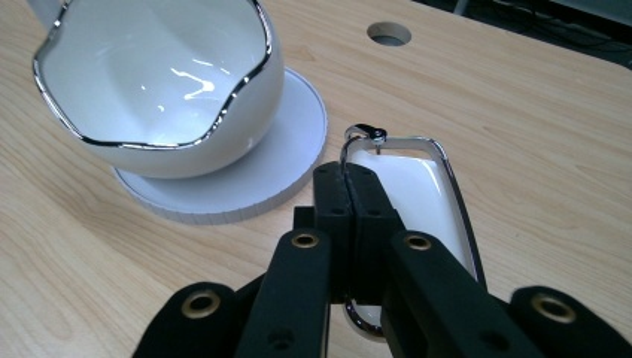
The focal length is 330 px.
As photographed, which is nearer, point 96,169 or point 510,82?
point 96,169

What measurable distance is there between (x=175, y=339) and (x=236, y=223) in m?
0.17

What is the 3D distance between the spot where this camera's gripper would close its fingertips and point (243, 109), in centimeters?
8.8

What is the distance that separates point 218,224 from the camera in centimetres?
21.8

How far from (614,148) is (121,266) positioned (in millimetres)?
388

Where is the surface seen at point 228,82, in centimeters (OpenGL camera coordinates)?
(-6.5, 7.2, -24.2)

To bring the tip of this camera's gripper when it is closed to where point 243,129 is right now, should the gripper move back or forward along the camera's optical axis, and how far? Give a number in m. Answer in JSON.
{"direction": "forward", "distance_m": 0.070}

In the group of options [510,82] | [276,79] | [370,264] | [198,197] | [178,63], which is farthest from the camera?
[510,82]

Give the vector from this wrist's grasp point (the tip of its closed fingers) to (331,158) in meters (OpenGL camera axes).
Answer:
(0.004, 0.022, -0.142)

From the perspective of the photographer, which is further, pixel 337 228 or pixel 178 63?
pixel 178 63

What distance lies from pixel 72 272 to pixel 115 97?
11.6cm

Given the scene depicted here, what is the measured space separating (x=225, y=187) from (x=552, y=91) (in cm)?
31.7

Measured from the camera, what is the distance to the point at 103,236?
21.1 cm

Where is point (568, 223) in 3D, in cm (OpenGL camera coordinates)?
(18.0, -3.1, -22.9)

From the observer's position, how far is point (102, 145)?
0.17m

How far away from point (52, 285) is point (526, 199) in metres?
0.32

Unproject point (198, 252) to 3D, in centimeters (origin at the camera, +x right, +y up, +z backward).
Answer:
(-7.5, -4.7, -20.7)

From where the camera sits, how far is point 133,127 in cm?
22.6

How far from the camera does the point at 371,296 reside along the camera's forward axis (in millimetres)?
81

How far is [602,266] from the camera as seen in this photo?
211mm

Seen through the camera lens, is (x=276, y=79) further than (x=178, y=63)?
No

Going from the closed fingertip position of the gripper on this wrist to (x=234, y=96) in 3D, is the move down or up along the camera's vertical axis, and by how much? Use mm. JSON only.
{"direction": "up", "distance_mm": 48}

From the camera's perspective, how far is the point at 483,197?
23.9cm

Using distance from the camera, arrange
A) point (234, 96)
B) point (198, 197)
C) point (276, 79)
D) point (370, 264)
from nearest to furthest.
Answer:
point (370, 264) → point (234, 96) → point (276, 79) → point (198, 197)

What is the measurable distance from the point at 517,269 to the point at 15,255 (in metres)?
0.32

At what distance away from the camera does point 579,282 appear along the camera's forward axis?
0.20 metres

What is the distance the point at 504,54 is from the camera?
13.52 inches
